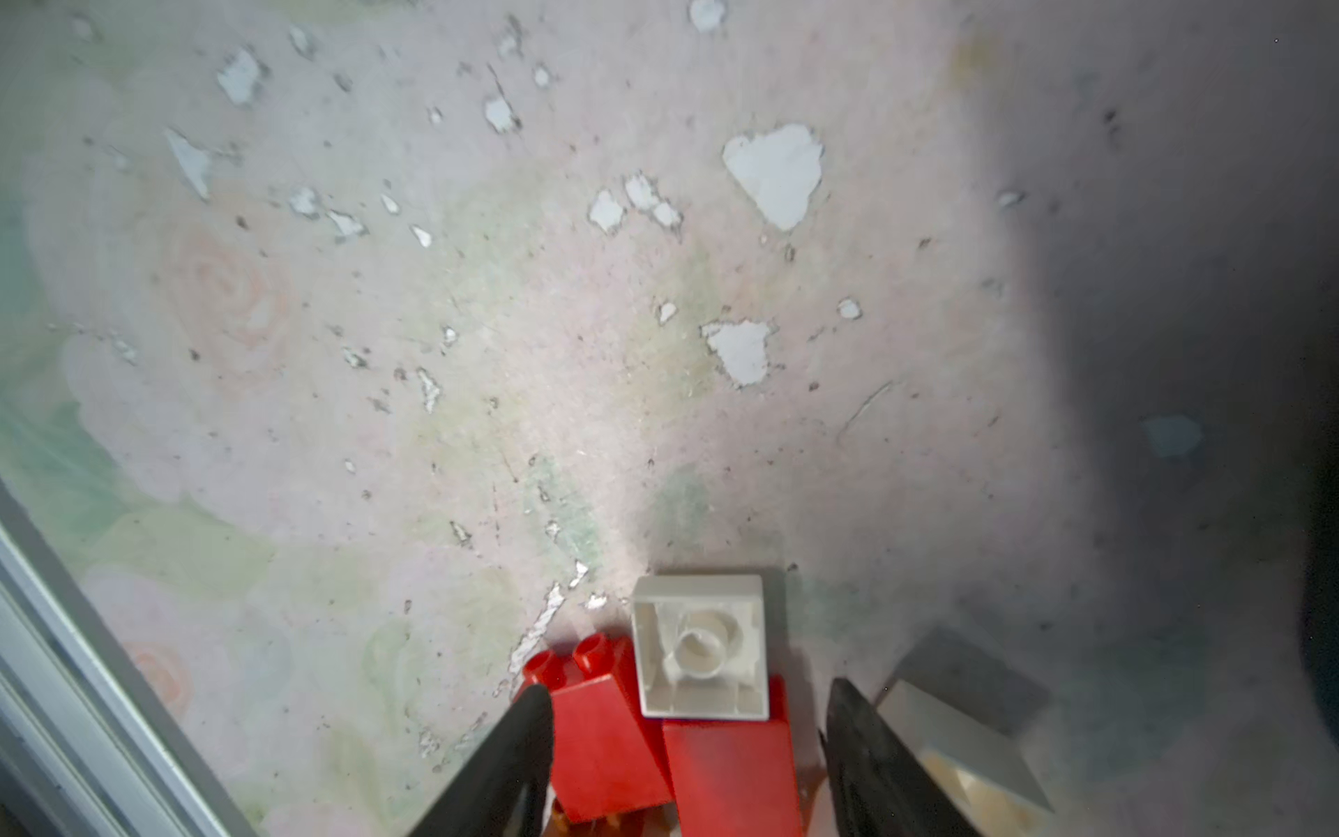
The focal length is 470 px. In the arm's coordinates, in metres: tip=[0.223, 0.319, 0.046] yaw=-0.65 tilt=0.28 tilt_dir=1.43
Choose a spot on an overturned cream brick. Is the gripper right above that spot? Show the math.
Overturned cream brick: pixel (700, 648)
Going straight down, the gripper lands at: (687, 637)
Gap right in the picture ≈ 0.003 m
Gap up in the picture ≈ -0.004 m
Picture right, in the arm's axes = (cos(yaw), sin(yaw)) = (cos(-0.65), sin(-0.65)) = (0.796, -0.605)
Picture up, in the arm's axes = (-sin(yaw), cos(yaw)) = (0.605, 0.796)
Move = gap right × picture right + gap up × picture up = 0.003 × (0.796, -0.605) + (-0.004) × (0.605, 0.796) = (0.000, -0.005) m
New position = tip + move = (0.223, 0.319) + (0.000, -0.005) = (0.223, 0.314) m
Length of the move = √(0.000² + (-0.005)²) = 0.005 m
Lined up (within 0.02 m)? 0.005 < 0.02, so yes
